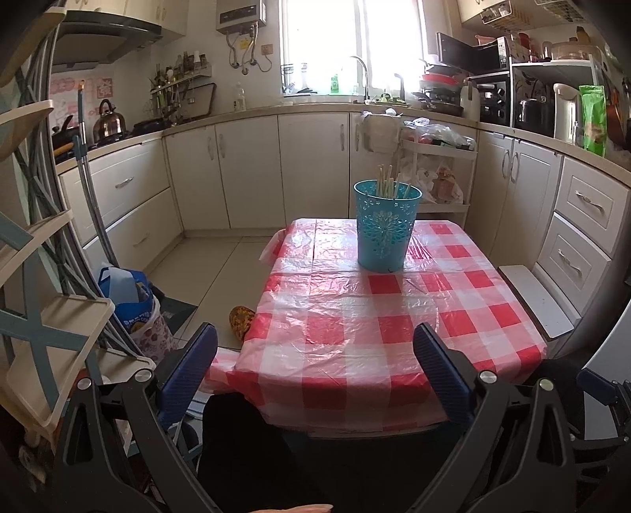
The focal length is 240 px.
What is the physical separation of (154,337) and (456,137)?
4.519 ft

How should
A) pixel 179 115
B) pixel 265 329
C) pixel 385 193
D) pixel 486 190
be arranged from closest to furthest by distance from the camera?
pixel 265 329
pixel 385 193
pixel 486 190
pixel 179 115

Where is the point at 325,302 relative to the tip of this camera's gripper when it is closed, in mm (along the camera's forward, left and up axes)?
(277, -21, -43)

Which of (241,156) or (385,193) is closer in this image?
(385,193)

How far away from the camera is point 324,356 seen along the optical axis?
310 mm

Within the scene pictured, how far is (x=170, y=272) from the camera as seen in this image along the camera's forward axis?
48.46 inches

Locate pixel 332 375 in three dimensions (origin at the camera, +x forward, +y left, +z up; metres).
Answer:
(0.281, -0.023, -0.150)

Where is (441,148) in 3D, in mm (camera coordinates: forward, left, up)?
(877, -556, 472)

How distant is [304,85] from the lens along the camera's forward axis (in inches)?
58.38

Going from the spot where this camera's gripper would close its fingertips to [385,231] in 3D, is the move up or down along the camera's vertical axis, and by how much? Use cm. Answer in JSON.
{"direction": "up", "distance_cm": 8.0}

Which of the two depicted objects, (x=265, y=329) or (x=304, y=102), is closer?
(x=265, y=329)

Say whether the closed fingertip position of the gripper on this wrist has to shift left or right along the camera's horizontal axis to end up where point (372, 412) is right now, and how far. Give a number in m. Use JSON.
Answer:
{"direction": "right", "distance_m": 0.081}

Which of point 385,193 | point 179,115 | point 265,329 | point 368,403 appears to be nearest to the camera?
point 368,403

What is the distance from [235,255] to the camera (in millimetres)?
1358

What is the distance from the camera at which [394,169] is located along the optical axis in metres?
1.17

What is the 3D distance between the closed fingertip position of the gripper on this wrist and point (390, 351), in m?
0.23

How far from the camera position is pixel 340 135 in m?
1.15

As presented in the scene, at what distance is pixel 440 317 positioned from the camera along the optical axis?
14.10 inches

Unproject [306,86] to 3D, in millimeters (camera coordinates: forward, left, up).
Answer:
(1488, 56, 1263)

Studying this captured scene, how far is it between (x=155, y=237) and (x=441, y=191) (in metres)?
1.63

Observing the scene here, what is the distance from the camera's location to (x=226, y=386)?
297 mm

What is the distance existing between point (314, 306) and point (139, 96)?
2134mm

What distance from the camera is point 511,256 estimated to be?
84.8cm

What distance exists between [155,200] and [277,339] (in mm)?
1317

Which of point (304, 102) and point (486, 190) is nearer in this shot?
point (486, 190)

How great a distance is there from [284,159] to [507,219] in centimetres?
119.0

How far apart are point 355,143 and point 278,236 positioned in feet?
2.45
